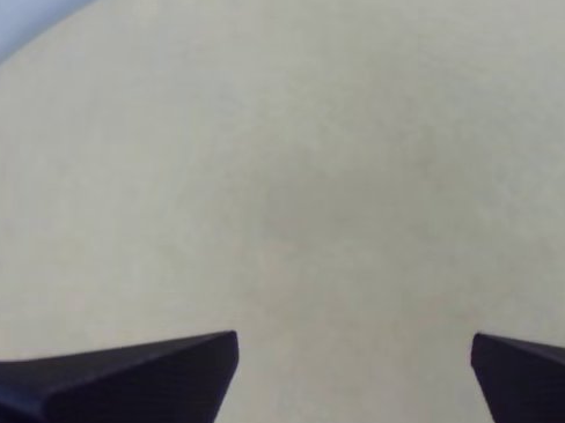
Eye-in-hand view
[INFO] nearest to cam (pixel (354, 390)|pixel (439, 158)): pixel (354, 390)
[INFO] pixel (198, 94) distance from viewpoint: 292 millimetres
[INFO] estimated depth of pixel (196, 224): 261 millimetres
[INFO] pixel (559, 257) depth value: 224 millimetres
